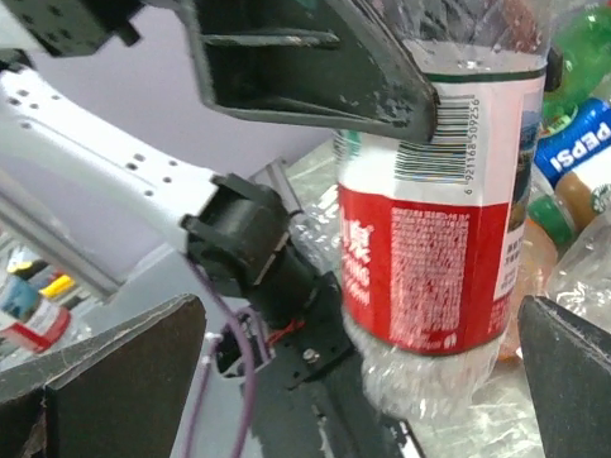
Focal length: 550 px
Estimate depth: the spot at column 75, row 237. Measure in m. 0.793
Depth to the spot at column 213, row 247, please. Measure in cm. 46.0
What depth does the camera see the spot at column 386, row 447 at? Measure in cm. 40.0
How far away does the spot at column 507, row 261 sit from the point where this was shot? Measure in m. 0.165
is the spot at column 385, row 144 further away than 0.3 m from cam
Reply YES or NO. NO.
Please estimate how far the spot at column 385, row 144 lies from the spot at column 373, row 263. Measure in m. 0.040
